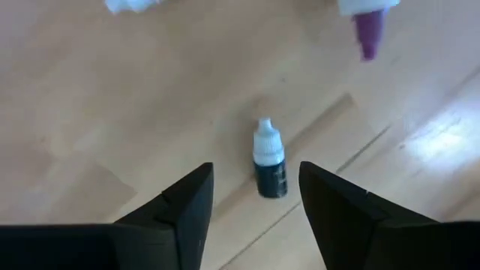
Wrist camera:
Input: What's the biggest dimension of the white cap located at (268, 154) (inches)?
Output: 1.1 inches or so.
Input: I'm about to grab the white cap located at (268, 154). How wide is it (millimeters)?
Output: I'd say 16 millimeters.
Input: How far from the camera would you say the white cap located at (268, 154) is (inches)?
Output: 5.4 inches from the camera.
